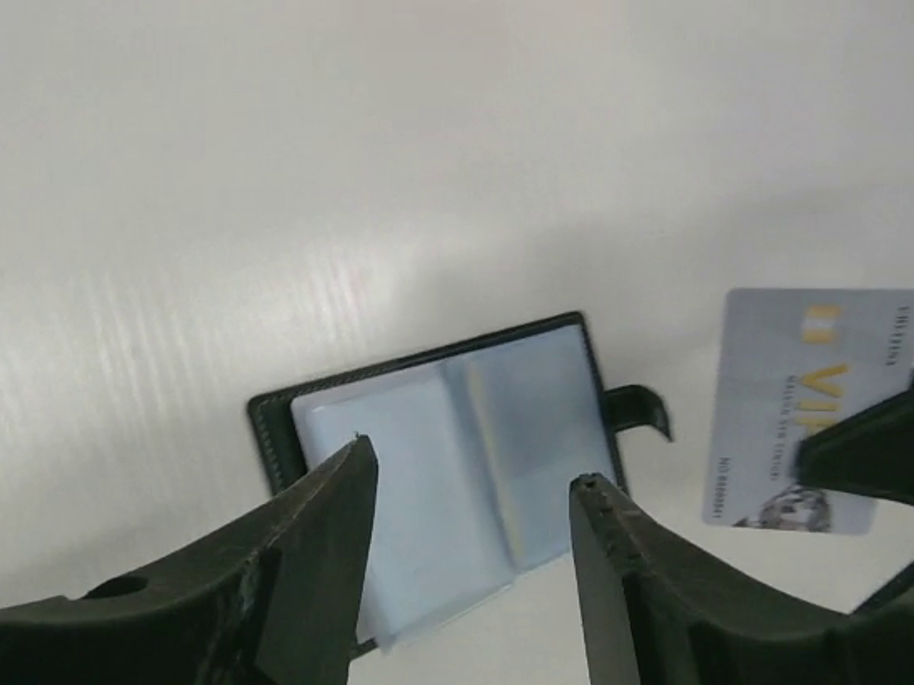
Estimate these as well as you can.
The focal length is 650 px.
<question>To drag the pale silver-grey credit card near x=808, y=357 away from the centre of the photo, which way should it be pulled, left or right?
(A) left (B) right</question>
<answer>(B) right</answer>
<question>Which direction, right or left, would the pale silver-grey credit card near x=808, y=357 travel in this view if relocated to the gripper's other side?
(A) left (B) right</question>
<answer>(A) left</answer>
